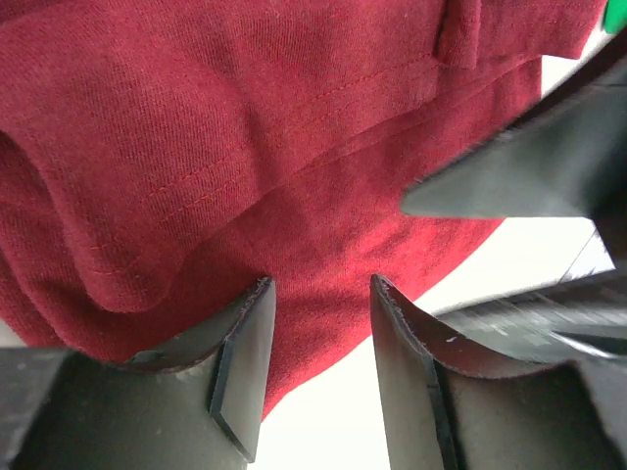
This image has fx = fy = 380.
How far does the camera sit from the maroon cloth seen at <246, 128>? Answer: Roughly 10.7 cm.
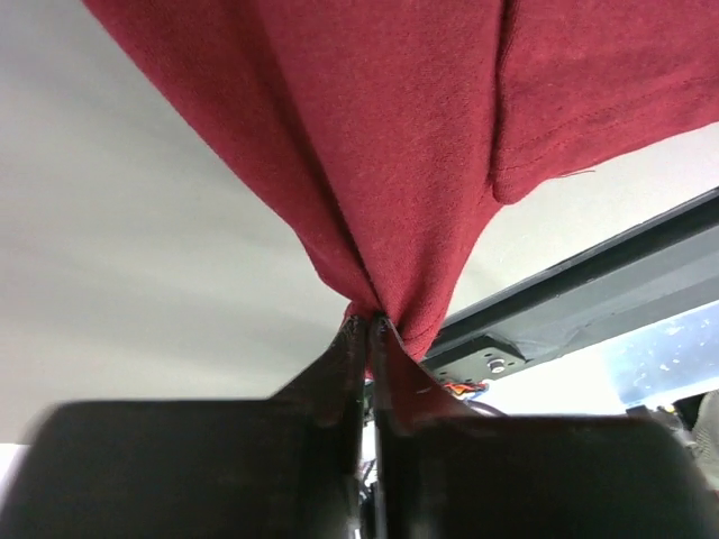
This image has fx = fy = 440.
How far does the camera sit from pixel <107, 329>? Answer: Roughly 22.7 cm.
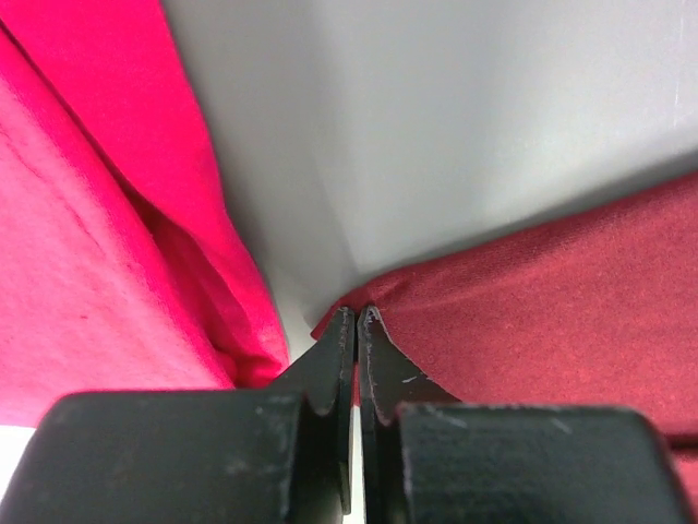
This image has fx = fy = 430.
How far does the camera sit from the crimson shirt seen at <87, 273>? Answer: Roughly 11.8 cm.
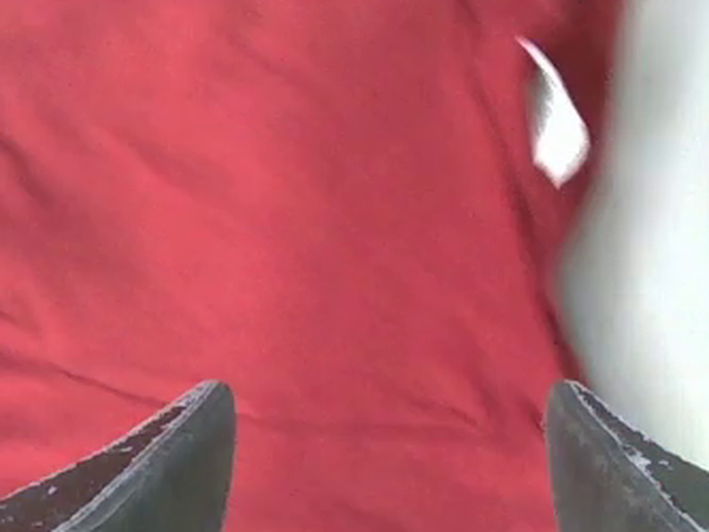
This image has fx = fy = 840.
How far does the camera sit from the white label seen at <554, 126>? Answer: Roughly 25.6 cm.
